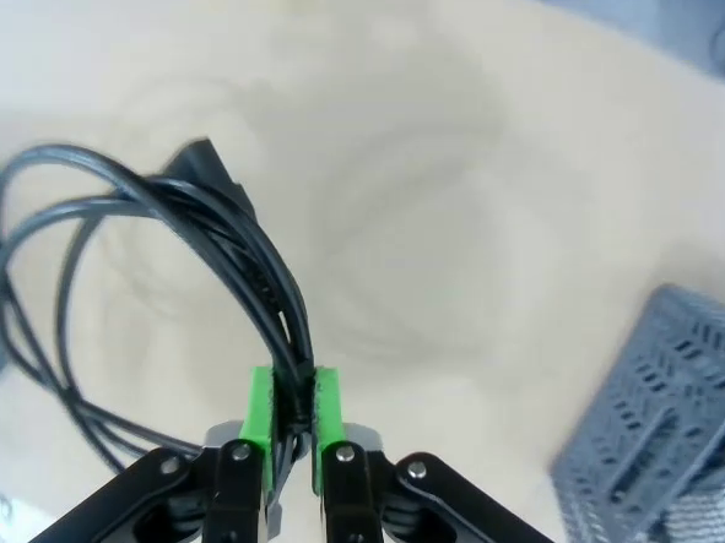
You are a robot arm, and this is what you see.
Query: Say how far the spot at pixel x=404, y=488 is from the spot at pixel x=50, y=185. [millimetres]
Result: 301 millimetres.
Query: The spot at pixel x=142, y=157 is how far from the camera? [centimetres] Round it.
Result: 25 centimetres.
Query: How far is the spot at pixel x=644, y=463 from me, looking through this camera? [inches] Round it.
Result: 9 inches.
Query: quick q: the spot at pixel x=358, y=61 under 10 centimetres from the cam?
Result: No.
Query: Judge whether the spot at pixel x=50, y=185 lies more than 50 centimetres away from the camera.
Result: No.
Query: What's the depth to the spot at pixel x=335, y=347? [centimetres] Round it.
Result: 30 centimetres.
